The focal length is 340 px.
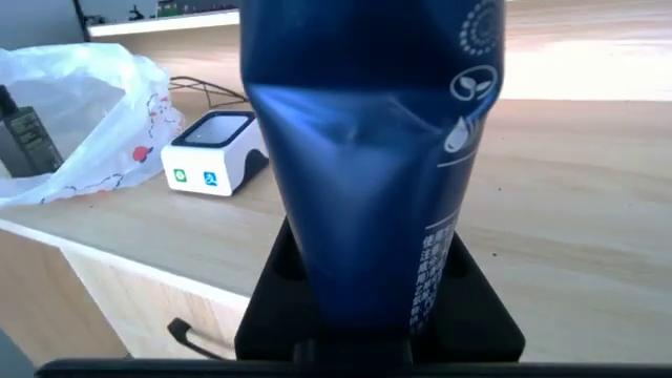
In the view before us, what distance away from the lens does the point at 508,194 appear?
0.327 metres

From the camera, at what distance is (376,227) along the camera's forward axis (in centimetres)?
5.6

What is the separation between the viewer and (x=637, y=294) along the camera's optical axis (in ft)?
0.737

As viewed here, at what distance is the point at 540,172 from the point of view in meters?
0.350

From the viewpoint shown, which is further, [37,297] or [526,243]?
[37,297]

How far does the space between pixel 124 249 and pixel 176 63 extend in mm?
702

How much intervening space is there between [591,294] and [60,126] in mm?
751

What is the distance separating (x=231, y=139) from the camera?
39.9 cm

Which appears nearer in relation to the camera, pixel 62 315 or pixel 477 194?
pixel 477 194

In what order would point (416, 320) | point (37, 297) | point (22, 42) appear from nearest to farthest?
point (416, 320)
point (22, 42)
point (37, 297)

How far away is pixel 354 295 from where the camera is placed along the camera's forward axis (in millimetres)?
65

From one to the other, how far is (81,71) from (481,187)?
0.611m

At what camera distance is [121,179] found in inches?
17.45

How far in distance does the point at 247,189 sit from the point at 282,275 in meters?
0.333

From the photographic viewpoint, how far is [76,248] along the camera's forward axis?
360 millimetres

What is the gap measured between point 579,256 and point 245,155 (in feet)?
1.114

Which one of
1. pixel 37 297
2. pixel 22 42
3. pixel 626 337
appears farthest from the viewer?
pixel 37 297

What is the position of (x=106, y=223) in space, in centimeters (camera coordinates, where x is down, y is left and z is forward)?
(3.7, 25.5, 38.0)

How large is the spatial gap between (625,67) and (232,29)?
708mm

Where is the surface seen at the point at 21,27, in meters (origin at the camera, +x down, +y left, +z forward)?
(-0.394, 0.767, 0.835)

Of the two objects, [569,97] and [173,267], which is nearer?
[173,267]

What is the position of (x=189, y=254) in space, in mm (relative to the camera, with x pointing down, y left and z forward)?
(60, 134, 315)

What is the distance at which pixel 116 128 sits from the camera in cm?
43.4
